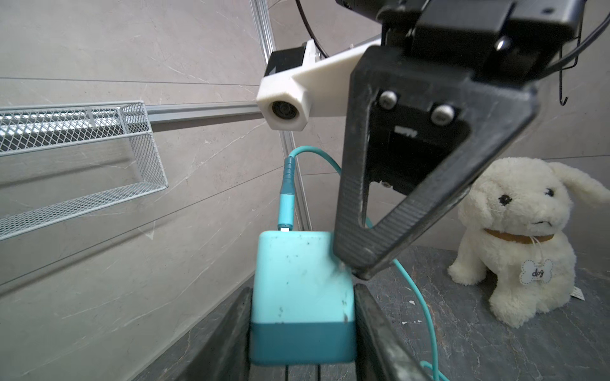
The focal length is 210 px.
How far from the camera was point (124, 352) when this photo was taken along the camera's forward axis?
386 mm

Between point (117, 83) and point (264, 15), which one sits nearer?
point (117, 83)

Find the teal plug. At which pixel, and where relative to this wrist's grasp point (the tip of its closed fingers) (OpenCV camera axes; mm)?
(297, 264), offset (-2, -20, -10)

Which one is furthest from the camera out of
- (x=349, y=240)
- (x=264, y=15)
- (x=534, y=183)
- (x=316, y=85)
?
(x=264, y=15)

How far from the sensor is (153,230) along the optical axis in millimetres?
430

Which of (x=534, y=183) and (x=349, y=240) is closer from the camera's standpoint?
(x=349, y=240)

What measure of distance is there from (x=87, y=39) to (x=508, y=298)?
2.584 ft

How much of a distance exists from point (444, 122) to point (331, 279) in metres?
0.070

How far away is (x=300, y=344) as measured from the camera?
7.6 centimetres

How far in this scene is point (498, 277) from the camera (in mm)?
338

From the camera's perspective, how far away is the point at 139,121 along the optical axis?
1.100 feet

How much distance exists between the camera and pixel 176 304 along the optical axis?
0.457 meters

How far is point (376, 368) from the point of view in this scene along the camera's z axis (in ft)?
0.215

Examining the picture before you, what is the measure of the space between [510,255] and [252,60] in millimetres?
730

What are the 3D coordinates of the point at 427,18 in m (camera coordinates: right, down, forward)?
(0.045, -0.056, 0.078)

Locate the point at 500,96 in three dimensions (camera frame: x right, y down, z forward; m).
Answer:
(0.065, -0.026, 0.071)

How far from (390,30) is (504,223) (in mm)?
355

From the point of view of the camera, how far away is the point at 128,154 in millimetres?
403
